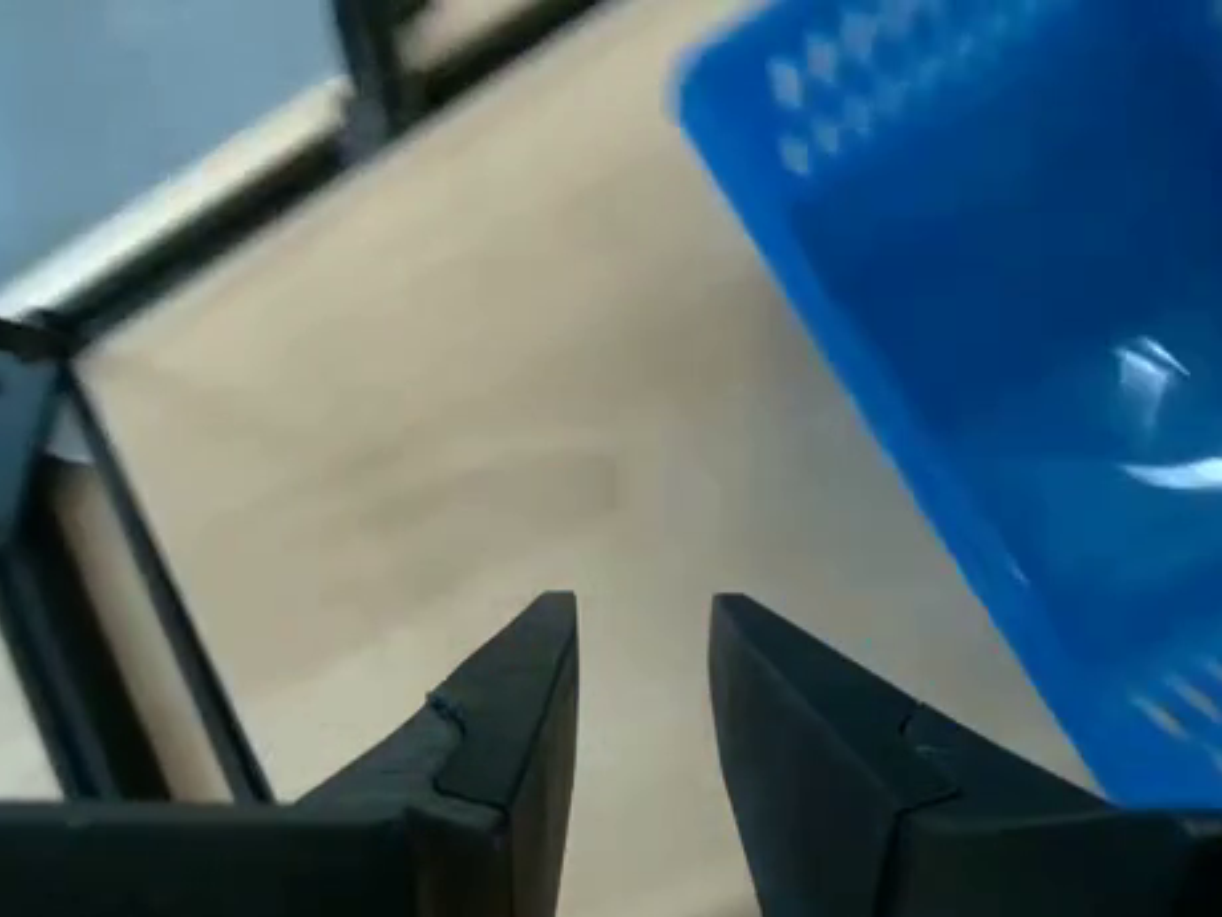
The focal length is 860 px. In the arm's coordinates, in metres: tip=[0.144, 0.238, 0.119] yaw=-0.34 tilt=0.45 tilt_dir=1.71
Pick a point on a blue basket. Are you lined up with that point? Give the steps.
Blue basket: pixel (1079, 198)
Going straight down, the gripper lands at: (723, 575)
Error right in the picture ~ 0.093 m
Error up in the picture ~ 0.098 m
Picture right, in the arm's axes = (cos(yaw), sin(yaw)) = (cos(-0.34), sin(-0.34)) = (0.943, -0.333)
Picture up, in the arm's axes = (-sin(yaw), cos(yaw)) = (0.333, 0.943)
Move = error right * picture right + error up * picture up = 0.093 * (0.943, -0.333) + 0.098 * (0.333, 0.943) = (0.120, 0.061) m
Goal = tip + move = (0.144, 0.238) + (0.120, 0.061) = (0.264, 0.299) m
Length of the move = sqrt(0.120**2 + 0.061**2) = 0.135 m
Lined up (within 0.02 m)? 0.135 >= 0.02, so no
